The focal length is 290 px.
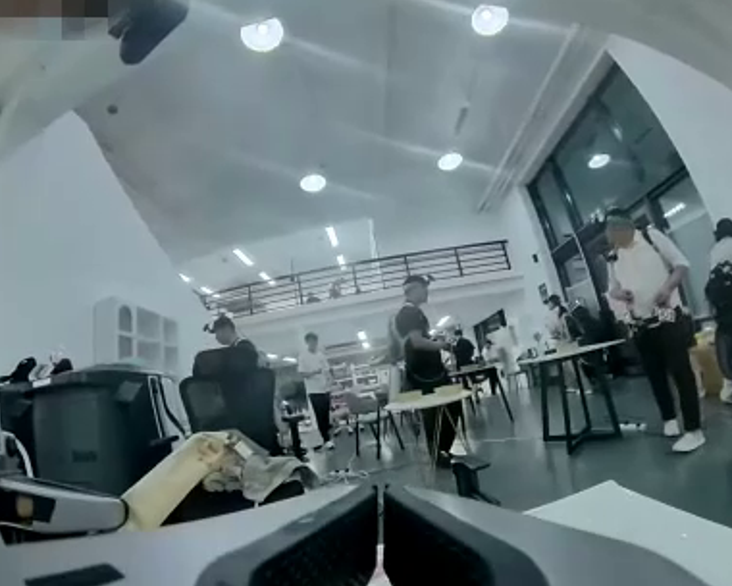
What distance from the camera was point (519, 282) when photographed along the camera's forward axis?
20.361ft

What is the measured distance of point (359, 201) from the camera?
6.353 meters

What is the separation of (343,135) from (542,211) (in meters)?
4.099

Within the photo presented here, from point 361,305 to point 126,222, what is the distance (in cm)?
449.4

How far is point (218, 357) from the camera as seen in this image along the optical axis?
4.941 feet

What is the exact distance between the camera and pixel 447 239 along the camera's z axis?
6707mm

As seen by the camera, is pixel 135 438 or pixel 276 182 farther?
pixel 276 182

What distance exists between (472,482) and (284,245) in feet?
22.307

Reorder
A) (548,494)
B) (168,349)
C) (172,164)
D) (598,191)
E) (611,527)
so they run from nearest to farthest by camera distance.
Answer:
1. (611,527)
2. (548,494)
3. (168,349)
4. (598,191)
5. (172,164)

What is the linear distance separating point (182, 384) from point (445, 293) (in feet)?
18.655

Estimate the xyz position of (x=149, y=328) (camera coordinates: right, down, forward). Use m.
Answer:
(-2.200, 0.292, 2.598)

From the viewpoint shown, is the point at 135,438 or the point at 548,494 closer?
the point at 135,438

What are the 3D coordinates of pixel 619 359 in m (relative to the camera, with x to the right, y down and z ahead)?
(3.968, 0.909, 3.551)

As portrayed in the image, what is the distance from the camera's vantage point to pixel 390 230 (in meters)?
6.859

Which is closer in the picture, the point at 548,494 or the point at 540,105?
the point at 548,494

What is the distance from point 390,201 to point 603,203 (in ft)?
13.730

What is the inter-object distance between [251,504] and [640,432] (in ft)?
8.610

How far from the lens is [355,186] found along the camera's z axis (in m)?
5.995

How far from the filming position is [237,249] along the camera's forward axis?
21.879ft

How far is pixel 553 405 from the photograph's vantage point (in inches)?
120.16

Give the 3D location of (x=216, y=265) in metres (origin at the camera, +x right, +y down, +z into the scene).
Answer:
(-3.449, -0.712, 6.483)

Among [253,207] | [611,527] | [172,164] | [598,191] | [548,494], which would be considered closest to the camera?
[611,527]

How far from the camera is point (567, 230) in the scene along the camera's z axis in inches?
186.99
